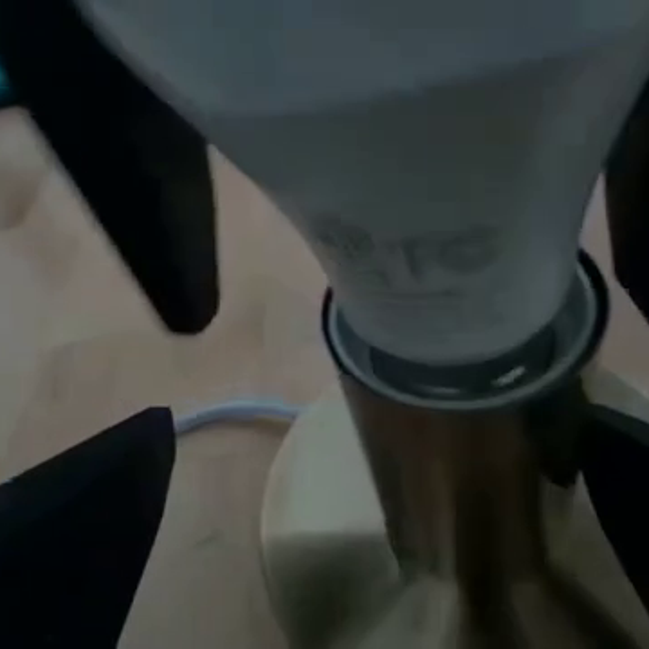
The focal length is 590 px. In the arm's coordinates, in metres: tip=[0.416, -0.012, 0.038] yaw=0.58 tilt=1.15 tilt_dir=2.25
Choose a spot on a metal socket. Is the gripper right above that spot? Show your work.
Metal socket: pixel (447, 471)
Going straight down, the gripper lands at: (371, 426)
Error right in the image ≈ 0.013 m
Error up in the image ≈ -0.017 m
Image right, in the arm's axes = (cos(yaw), sin(yaw)) = (cos(0.58), sin(0.58)) = (0.836, 0.548)
Image up, in the arm's axes = (-sin(yaw), cos(yaw)) = (-0.548, 0.836)
Move = error right * image right + error up * image up = 0.013 * (0.836, 0.548) + (-0.017) * (-0.548, 0.836) = (0.020, -0.007) m
Goal = tip + move = (0.416, -0.012) + (0.020, -0.007) = (0.436, -0.019) m
Distance to move = sqrt(0.020^2 + (-0.007)^2) = 0.021 m
Lined up (within 0.02 m)? 0.021 >= 0.02, so no
